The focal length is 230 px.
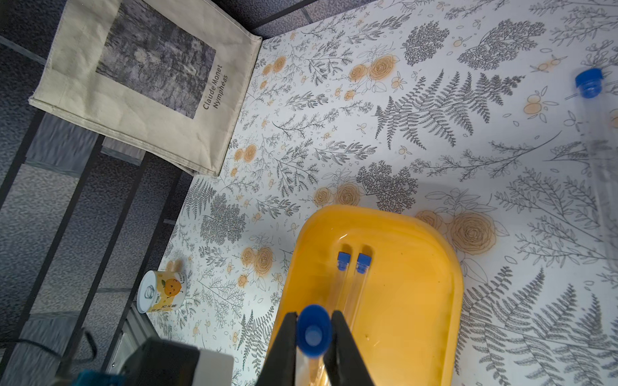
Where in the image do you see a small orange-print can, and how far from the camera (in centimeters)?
(164,290), 44.4 centimeters

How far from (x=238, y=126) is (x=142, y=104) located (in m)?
0.188

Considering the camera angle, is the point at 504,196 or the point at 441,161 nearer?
the point at 504,196

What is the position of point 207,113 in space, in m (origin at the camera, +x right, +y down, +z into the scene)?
(-0.231, -0.169, 0.516)

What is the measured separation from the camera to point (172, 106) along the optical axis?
48.2cm

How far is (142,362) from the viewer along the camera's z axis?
9.4 cm

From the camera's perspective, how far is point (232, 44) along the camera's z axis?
1.808 ft

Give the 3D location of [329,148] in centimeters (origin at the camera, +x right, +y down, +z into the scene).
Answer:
(3.3, -6.6, 36.2)

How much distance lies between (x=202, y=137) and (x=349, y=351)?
1.773 ft

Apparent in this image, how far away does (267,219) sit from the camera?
397mm

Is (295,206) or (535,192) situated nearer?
(535,192)

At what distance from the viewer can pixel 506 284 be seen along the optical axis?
0.652 feet

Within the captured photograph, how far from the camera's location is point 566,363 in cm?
16.7

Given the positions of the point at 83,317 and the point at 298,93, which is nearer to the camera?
the point at 298,93

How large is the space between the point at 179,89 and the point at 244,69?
16.6 cm

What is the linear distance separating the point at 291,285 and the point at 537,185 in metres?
0.257

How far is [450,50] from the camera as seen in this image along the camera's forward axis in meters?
0.291

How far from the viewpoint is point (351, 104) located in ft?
1.186
